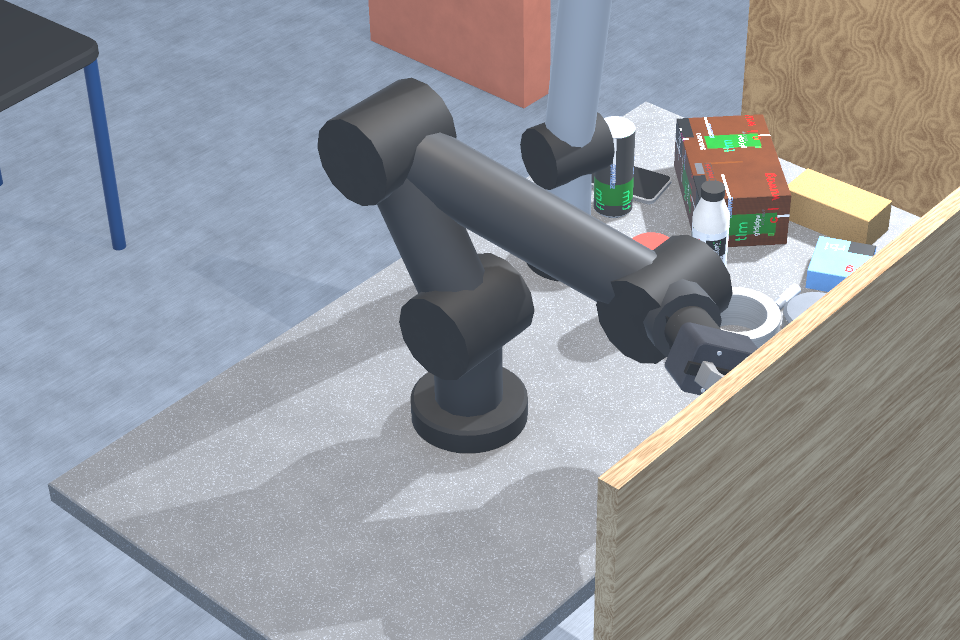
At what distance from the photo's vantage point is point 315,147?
13.674 ft

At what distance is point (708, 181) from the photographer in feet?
7.962

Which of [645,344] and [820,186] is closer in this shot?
[645,344]

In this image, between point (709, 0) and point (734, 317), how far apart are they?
2397 mm

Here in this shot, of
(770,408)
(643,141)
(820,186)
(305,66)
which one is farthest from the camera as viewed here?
(305,66)

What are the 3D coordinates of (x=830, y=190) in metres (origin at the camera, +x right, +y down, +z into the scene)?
(0.468, -0.173, 2.570)

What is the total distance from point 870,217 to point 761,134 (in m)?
0.205

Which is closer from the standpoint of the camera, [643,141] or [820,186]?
[820,186]

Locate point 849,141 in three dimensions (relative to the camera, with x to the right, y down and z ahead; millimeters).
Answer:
(573, -277, 2985)

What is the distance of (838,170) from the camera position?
9.933 ft

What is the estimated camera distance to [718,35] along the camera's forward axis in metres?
4.530

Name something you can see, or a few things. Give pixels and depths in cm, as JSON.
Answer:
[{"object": "box", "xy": [741, 174], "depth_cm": 254.8}]

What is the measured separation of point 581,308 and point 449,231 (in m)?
0.366

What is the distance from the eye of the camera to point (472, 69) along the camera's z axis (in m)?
4.332

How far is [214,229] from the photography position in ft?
12.880

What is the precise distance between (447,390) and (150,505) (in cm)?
36.1

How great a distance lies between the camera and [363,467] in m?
2.217

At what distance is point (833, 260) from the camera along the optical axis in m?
2.476
